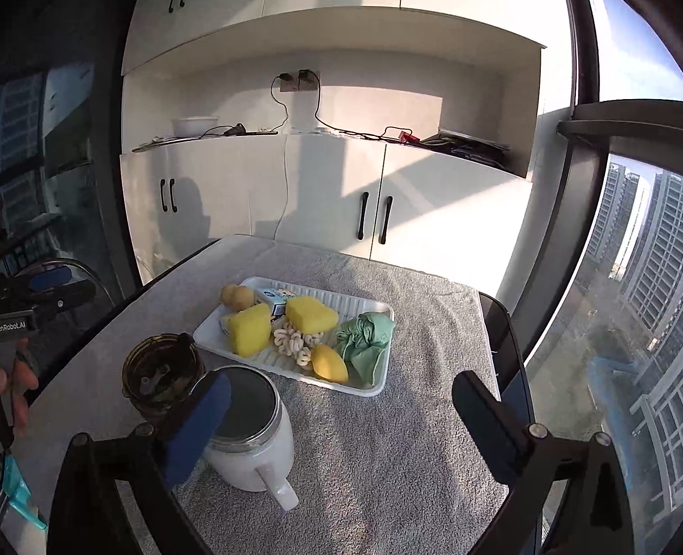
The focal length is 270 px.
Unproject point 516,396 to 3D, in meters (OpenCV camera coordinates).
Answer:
(0.278, 0.182, 0.336)

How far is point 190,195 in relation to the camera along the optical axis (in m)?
0.823

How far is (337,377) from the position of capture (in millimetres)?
316

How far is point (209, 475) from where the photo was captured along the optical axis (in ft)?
0.673

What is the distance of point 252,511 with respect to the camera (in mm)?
181

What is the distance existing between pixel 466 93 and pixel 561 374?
3.348ft

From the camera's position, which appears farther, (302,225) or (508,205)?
(302,225)

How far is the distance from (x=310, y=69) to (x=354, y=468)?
1.240m

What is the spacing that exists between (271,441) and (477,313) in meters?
0.478

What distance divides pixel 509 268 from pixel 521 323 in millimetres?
158

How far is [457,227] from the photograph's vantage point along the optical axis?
0.642 metres

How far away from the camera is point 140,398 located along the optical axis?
172 millimetres

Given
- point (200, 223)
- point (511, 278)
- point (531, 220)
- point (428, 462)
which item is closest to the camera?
point (428, 462)

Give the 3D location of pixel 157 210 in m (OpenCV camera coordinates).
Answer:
(-0.737, -0.284, 0.896)

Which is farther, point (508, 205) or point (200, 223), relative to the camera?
point (200, 223)

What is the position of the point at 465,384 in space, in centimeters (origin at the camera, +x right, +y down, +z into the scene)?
(4.7, 4.0, 9.1)

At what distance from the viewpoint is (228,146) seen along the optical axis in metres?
0.705

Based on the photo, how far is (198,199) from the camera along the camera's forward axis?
2.690 ft

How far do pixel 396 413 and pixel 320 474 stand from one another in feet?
0.407

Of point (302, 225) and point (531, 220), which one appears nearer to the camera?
point (531, 220)

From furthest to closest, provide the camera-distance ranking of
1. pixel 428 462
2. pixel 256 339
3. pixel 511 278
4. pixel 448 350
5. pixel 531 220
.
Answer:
1. pixel 511 278
2. pixel 531 220
3. pixel 448 350
4. pixel 256 339
5. pixel 428 462

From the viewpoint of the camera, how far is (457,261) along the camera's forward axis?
0.680 meters

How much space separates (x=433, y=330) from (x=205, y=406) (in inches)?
16.84
